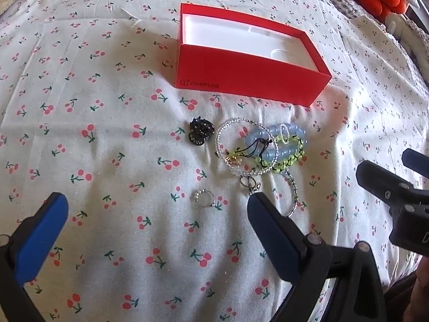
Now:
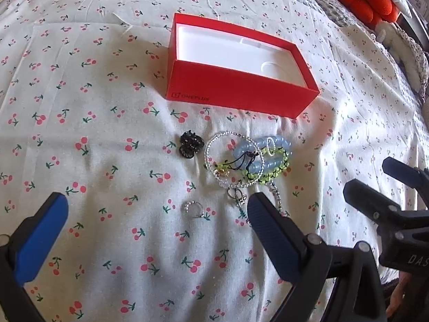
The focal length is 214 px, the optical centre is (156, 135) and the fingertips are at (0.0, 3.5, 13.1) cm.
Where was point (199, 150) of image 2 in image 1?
[209, 137]
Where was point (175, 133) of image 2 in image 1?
[184, 120]
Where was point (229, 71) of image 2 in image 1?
[237, 54]
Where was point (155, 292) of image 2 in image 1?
[161, 288]
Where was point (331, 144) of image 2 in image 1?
[347, 133]
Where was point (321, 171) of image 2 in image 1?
[338, 160]
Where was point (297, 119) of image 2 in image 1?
[310, 107]
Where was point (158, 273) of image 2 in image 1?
[165, 267]
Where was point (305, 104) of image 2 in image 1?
[318, 90]
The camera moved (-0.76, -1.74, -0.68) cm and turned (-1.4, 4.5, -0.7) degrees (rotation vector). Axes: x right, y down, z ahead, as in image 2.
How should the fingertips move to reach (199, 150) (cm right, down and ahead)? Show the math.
In image 1: (209, 137)
Lens distortion: small
With the camera's turn undone = (209, 137) rotated by (1.4, -4.5, 0.7) degrees = (191, 132)
Shift in y = 132 - 150 = -18 px
Pixels from centre = 132 - 135 = -3 px
Depth = (focal length * move down - pixels from centre * move ahead) / shift = (214 * (-1.74) - (-3) * (-0.68)) / (-18) = (-372.36 - 2.04) / (-18) = -374.4 / (-18) = 20.8 cm
Right of the camera = (x - centre x) * depth / focal length = (199 - 156) * 20.8 / 214 = 4.2 cm
Down from the camera = (y - centre y) * depth / focal length = (150 - 135) * 20.8 / 214 = 1.5 cm
From the fingertips = (right, down, depth) - fingertips = (4.2, 1.5, 20.8) - (0.0, 3.5, 13.1) = (4.2, -2.0, 7.7) cm
Would closing now pinch that exact spot? no
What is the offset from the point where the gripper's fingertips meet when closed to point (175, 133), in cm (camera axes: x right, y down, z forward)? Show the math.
In image 1: (184, 120)
Lens distortion: small
With the camera's turn undone = (184, 120) rotated by (1.4, -4.5, 0.7) degrees = (167, 115)
Shift in y = 115 - 133 = -18 px
Pixels from centre = 115 - 135 = -20 px
Depth = (focal length * move down - pixels from centre * move ahead) / shift = (214 * (-1.74) - (-20) * (-0.68)) / (-18) = (-372.36 - 13.6) / (-18) = -385.96 / (-18) = 21.4 cm
Right of the camera = (x - centre x) * depth / focal length = (175 - 156) * 21.4 / 214 = 1.9 cm
Down from the camera = (y - centre y) * depth / focal length = (133 - 135) * 21.4 / 214 = -0.2 cm
From the fingertips = (right, down, depth) - fingertips = (1.9, -0.2, 21.4) - (0.0, 3.5, 13.1) = (1.9, -3.7, 8.3) cm
Would closing now pinch that exact spot? no
